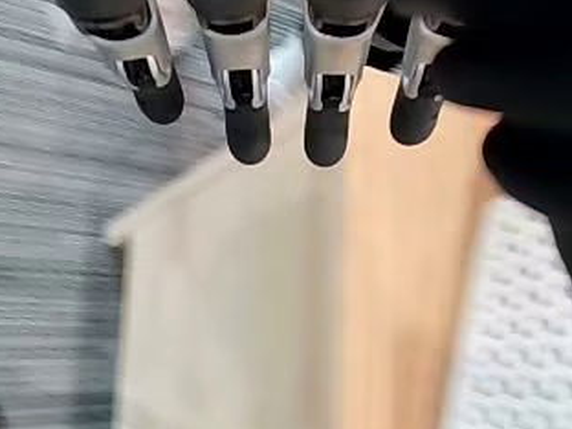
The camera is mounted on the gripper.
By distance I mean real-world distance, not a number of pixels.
dist the spot at column 77, row 351 to the spot at column 362, row 197? Tell me briefly.
About 42.9 cm.
Could you estimate how far the spot at column 77, row 351 is from the camera? Tell me briefly.
58.7 cm from the camera.
Which of the spot at column 362, row 197 or the spot at column 483, row 110 is the shorter distance from the camera? Answer in a sentence.
The spot at column 483, row 110 is closer to the camera.
Which is further into the scene, the spot at column 120, row 127 or the spot at column 6, row 373? Answer in a sentence.
The spot at column 120, row 127 is deeper.
Report the point-to-point distance between the spot at column 382, row 235 and the spot at column 483, row 110. Tell me briefly.
Somewhere around 20.3 cm.
please estimate depth for the spot at column 519, row 417
Tell me briefly.
Roughly 24.2 cm from the viewpoint.
Give the depth of the spot at column 382, row 235 relative to the camera. Tell me briefly.
About 27.3 cm from the camera.
